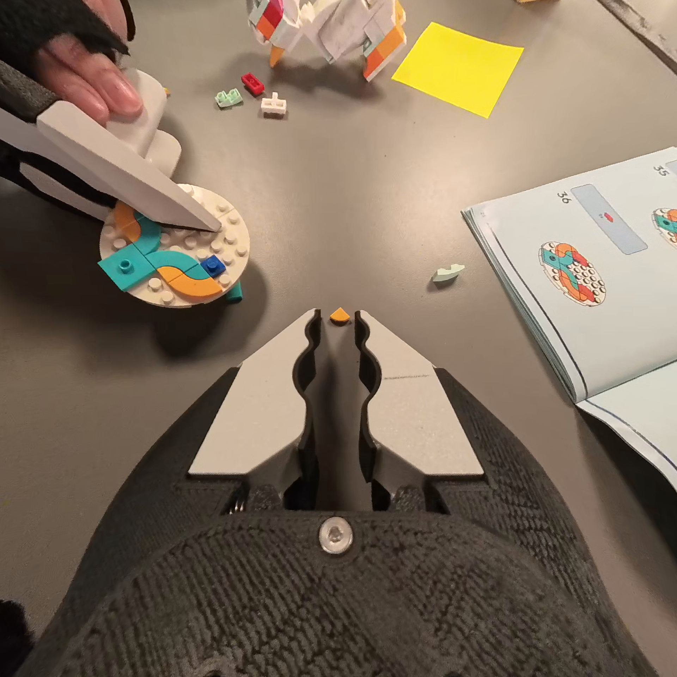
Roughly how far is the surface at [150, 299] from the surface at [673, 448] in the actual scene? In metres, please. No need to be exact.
0.24 metres
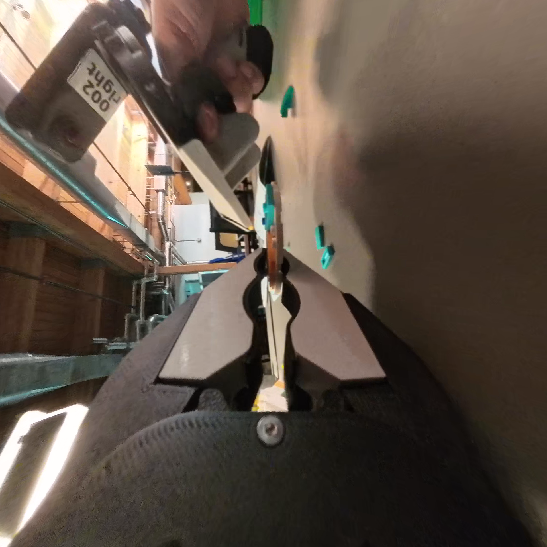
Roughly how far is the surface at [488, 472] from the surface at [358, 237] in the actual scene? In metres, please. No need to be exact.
0.09 metres
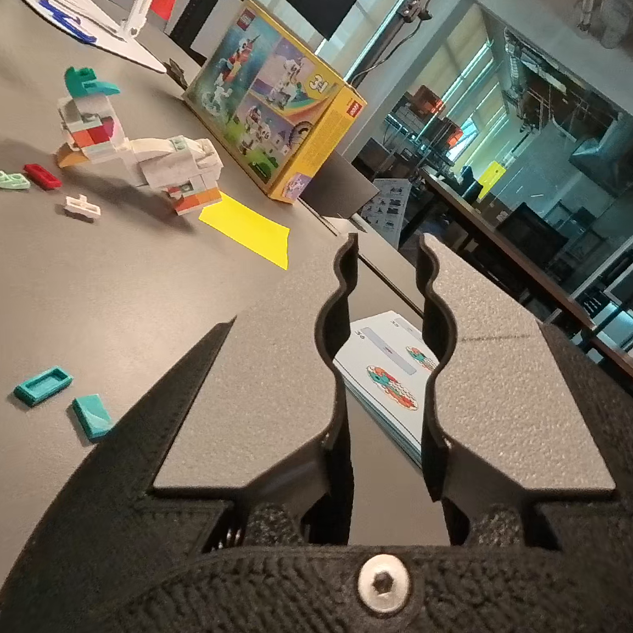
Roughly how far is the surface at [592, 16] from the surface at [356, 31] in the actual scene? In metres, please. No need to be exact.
2.44 metres
